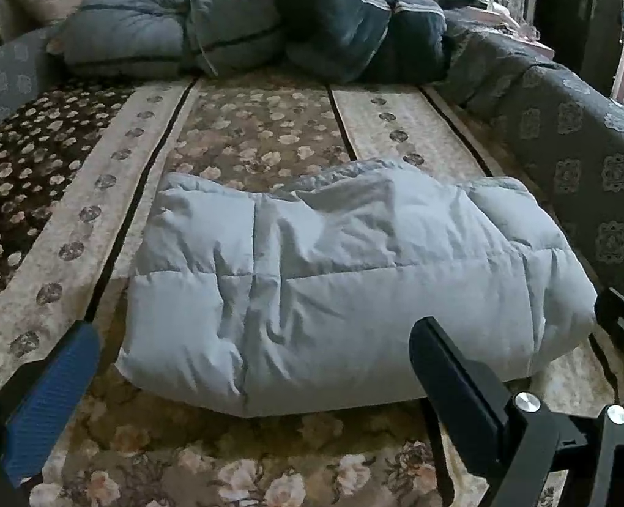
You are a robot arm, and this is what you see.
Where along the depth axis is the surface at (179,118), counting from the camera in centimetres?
Roughly 87.5cm.
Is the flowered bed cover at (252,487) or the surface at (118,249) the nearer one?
It's the flowered bed cover at (252,487).
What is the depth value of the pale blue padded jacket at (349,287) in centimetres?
About 35.5cm from the camera.
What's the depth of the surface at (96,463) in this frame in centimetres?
Looks like 29.6cm.
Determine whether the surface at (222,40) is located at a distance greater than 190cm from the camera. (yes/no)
No.
